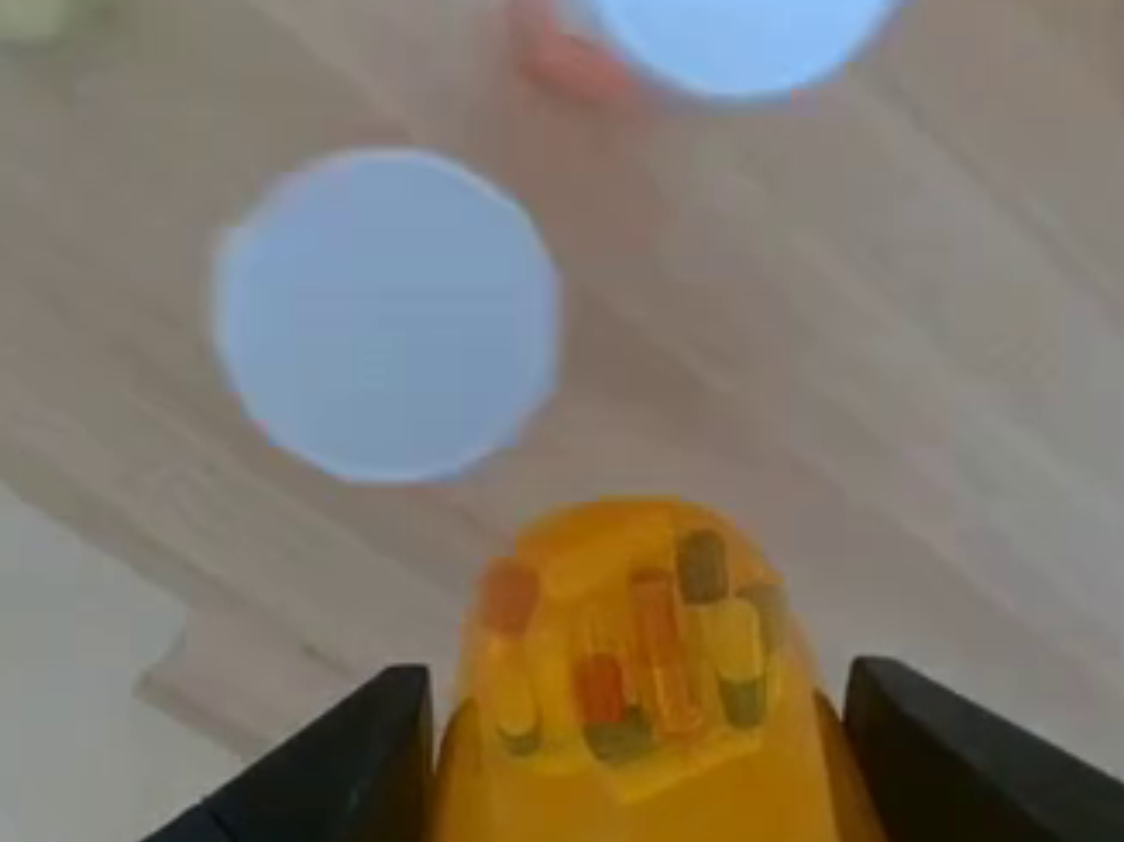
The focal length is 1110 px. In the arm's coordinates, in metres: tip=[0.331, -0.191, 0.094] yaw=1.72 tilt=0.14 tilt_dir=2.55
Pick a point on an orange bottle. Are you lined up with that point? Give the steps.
Orange bottle: pixel (616, 754)
Where the gripper would land: (634, 711)
Error right in the image ≈ -0.006 m
Error up in the image ≈ 0.007 m (measured parallel to the ground, though from here the point appears below the landing spot)
Image right, in the arm's axes = (cos(yaw), sin(yaw)) = (cos(1.72), sin(1.72)) = (-0.149, 0.989)
Image up, in the arm's axes = (-sin(yaw), cos(yaw)) = (-0.989, -0.149)
Move = error right × image right + error up × image up = -0.006 × (-0.149, 0.989) + 0.007 × (-0.989, -0.149) = (-0.006, -0.007) m
Target = tip + move = (0.331, -0.191) + (-0.006, -0.007) = (0.325, -0.198) m
Length of the move = √((-0.006)² + (-0.007)²) = 0.009 m
Lined up (within 0.02 m)? 0.009 < 0.02, so yes
